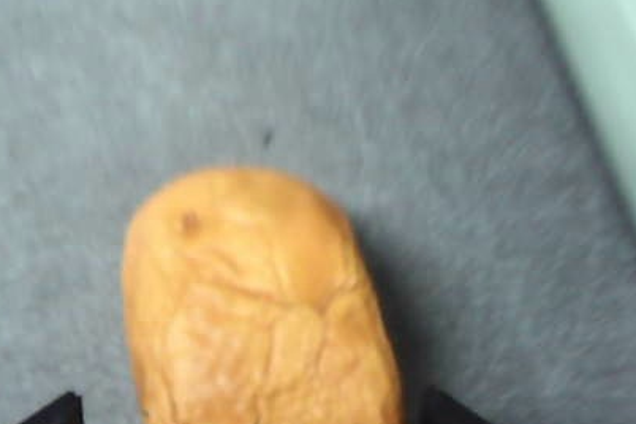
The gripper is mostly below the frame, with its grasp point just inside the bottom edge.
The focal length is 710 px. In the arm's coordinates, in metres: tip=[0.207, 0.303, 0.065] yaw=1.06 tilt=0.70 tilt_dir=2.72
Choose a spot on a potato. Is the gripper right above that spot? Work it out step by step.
Potato: at (261, 340)
Spot straight below the gripper: (255, 414)
Error right in the image ≈ 0.001 m
Error up in the image ≈ 0.011 m
Image right, in the arm's axes = (cos(yaw), sin(yaw)) = (cos(1.06), sin(1.06)) = (0.489, 0.872)
Image up, in the arm's axes = (-sin(yaw), cos(yaw)) = (-0.872, 0.489)
Move = error right * image right + error up * image up = 0.001 * (0.489, 0.872) + 0.011 * (-0.872, 0.489) = (-0.009, 0.006) m
Goal = tip + move = (0.207, 0.303) + (-0.009, 0.006) = (0.198, 0.309) m
Length of the move = sqrt((-0.009)^2 + 0.006^2) = 0.011 m
Lined up (within 0.02 m)? 0.011 < 0.02, so yes
